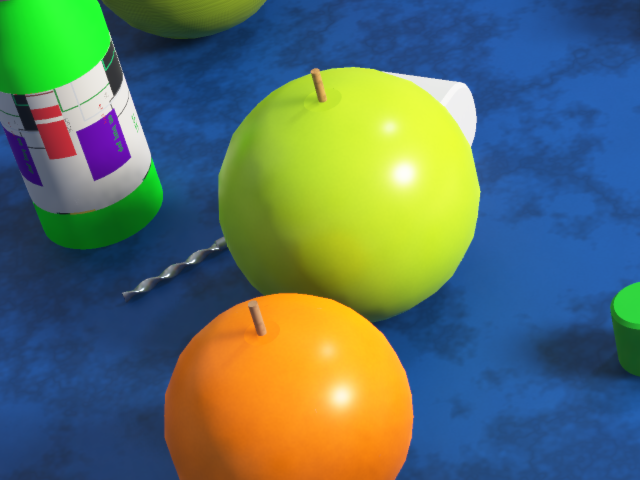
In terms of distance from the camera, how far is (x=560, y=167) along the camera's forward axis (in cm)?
63.5

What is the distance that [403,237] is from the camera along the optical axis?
1.823ft

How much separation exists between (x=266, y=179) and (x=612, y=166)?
12.8cm

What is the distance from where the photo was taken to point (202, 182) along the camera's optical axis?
67.0cm

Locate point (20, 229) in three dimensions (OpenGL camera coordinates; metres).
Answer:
(-0.101, 0.004, -0.672)

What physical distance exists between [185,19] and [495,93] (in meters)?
0.116

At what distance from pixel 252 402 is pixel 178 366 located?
31 mm

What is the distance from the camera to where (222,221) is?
0.581 metres

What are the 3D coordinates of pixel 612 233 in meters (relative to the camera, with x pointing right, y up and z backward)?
(0.089, 0.002, -0.605)

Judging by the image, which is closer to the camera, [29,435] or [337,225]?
[337,225]

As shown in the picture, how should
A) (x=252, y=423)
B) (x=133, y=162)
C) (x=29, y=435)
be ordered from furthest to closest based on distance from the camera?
(x=133, y=162)
(x=29, y=435)
(x=252, y=423)

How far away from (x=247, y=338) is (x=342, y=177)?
64mm

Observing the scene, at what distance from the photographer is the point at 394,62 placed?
700 millimetres

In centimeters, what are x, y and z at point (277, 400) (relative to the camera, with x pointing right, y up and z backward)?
(-1.1, -4.0, -49.9)

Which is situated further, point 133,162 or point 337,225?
point 133,162

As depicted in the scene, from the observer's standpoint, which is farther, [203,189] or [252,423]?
[203,189]

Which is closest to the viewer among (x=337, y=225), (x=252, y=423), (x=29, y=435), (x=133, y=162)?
(x=252, y=423)

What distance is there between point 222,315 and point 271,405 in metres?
0.038

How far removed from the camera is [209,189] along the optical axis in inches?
26.24

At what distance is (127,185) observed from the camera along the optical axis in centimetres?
64.6

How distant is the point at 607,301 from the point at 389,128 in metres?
0.085

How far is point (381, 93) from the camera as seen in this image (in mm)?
567

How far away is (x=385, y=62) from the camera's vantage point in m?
0.701
